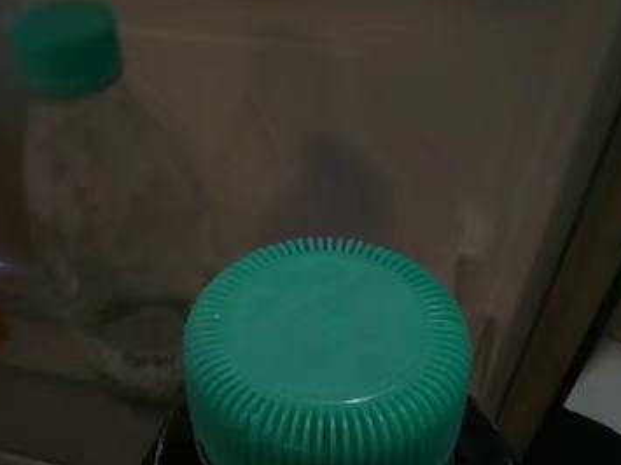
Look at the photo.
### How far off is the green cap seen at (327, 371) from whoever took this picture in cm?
6.7

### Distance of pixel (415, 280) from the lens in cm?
7.8

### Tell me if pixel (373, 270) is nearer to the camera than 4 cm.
No.

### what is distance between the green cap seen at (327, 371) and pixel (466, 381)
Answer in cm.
1.5

